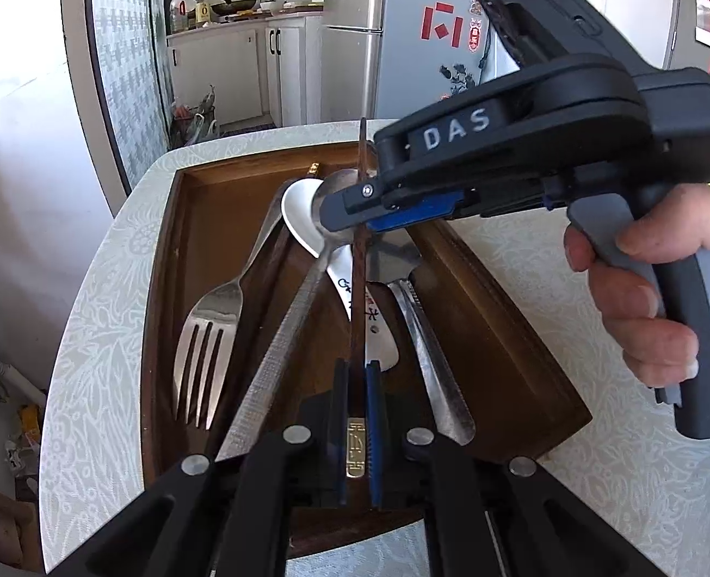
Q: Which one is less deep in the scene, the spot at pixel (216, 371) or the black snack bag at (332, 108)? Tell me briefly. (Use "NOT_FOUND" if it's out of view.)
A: NOT_FOUND
Q: Estimate the distance from the camera to the spot at pixel (499, 144). Use centimeters. Answer in a sentence.
A: The camera sees the spot at pixel (499, 144) at a depth of 7.3 cm.
Q: Estimate the camera's range to the spot at pixel (587, 207). Use centimeters. Answer in a sentence.
A: The distance between the lens and the spot at pixel (587, 207) is 9.6 cm.
